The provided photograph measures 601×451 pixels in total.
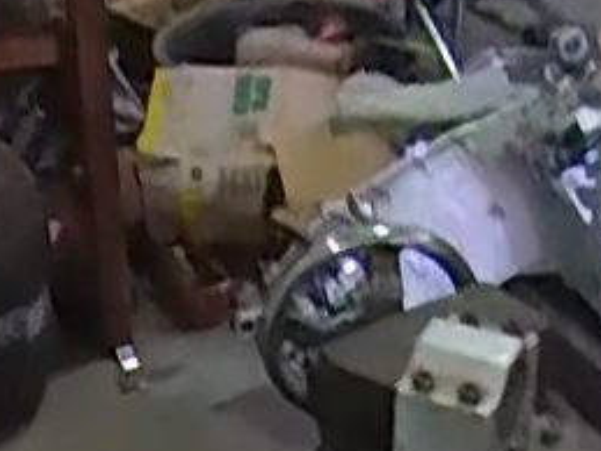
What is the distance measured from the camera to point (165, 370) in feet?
6.526

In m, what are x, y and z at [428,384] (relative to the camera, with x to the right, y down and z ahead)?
(0.054, 0.067, 0.589)

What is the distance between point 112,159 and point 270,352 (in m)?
1.266

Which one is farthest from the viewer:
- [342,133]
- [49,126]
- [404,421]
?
[342,133]

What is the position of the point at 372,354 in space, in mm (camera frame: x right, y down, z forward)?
(38, 68, 731)

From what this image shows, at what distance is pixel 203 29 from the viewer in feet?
9.250

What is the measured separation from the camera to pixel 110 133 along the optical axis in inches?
80.42

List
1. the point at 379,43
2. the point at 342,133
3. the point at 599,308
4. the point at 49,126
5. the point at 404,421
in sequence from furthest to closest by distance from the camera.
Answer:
the point at 379,43, the point at 342,133, the point at 49,126, the point at 599,308, the point at 404,421

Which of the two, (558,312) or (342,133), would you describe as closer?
(558,312)

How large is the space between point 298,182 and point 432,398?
1.648 m

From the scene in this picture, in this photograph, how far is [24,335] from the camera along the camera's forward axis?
178.4 centimetres

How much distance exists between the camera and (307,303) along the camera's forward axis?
0.840m

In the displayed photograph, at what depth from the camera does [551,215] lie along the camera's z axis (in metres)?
1.942

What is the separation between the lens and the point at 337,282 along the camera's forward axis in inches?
32.86

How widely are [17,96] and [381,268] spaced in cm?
120.3

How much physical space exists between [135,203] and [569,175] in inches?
28.70

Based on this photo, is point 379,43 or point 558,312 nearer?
point 558,312

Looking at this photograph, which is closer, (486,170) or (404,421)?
(404,421)

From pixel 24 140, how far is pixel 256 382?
1.615ft

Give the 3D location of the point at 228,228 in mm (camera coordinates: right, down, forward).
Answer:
(-114, 6, 2162)

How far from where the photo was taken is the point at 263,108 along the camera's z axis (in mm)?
2194

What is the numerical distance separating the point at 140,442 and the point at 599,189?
0.706 metres

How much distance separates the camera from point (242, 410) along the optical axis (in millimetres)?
1927
